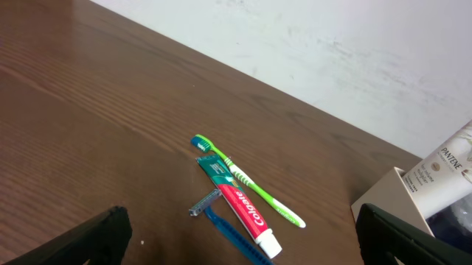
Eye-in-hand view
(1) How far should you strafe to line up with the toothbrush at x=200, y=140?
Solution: 51 mm to the left.
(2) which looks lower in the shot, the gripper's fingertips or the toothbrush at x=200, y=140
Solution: The gripper's fingertips.
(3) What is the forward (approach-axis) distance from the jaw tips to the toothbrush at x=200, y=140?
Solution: Roughly 223 mm.
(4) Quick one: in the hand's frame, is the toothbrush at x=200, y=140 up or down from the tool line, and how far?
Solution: 84 mm down.
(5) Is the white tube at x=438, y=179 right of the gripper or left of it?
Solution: Right.
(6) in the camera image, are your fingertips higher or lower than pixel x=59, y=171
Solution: Lower.
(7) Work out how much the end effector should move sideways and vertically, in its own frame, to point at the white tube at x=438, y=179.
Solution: 217 mm to the right, 86 mm down.
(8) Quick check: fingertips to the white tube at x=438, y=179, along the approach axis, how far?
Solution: Roughly 137 mm.
